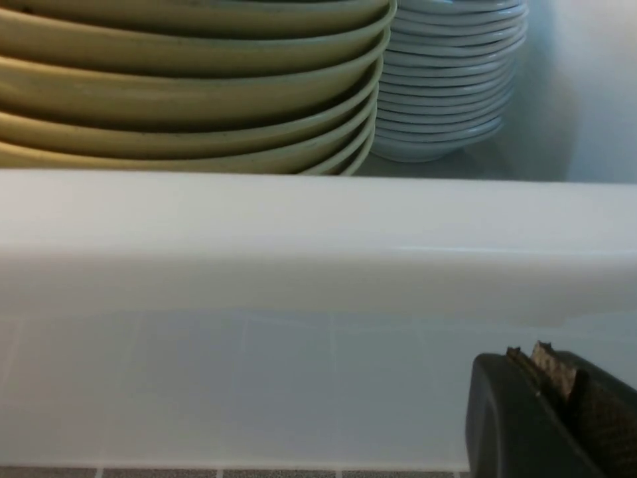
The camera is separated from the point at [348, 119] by 23.3 cm.
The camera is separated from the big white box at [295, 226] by 11.6 cm.
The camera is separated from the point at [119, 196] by 12.0 cm.
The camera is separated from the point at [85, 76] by 16.6 cm.
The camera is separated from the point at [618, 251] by 11.8 cm.
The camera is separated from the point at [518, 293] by 12.2 cm.
